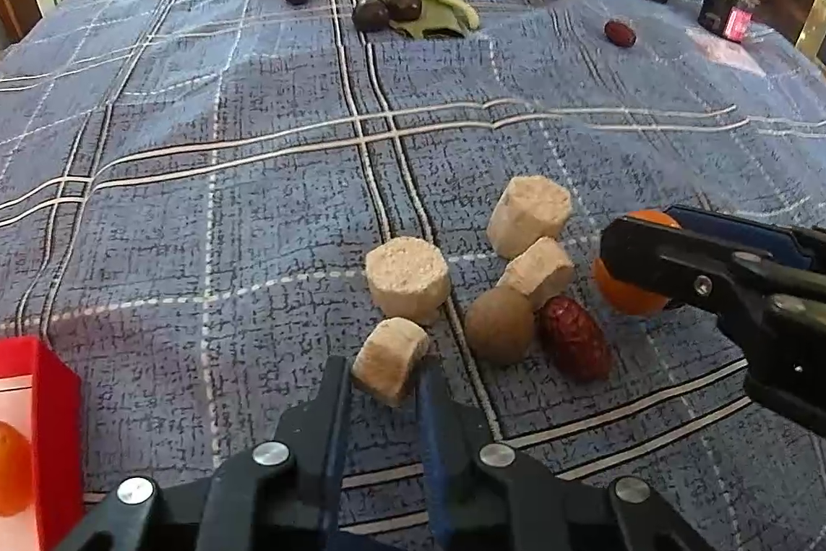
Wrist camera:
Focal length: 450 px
Query: Stitching this image onto the right end of a panorama, would the lone red date sit nearer the stitch line than the far edge? Format: JSON
Result: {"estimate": "no"}
Query: Would the brown round fruit seen at (498, 323) need a longer hook than the lone red date to pull it in to the camera? Format: JSON
Result: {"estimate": "no"}
Query: Should the camera pan left to bring the lone red date to the centre of the shot? Format: JSON
Result: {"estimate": "no"}
